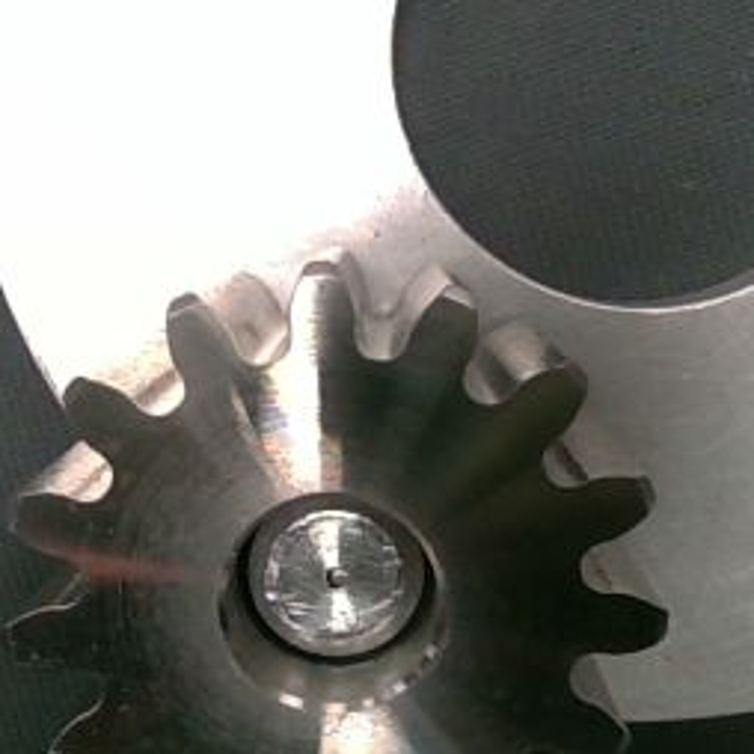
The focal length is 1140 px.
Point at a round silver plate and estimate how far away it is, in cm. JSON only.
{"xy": [170, 43], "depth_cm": 11.3}
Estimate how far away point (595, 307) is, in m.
0.117
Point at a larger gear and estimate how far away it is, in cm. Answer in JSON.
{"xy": [328, 621], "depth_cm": 9.0}
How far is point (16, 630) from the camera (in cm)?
8.5
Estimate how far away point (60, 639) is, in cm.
8.6
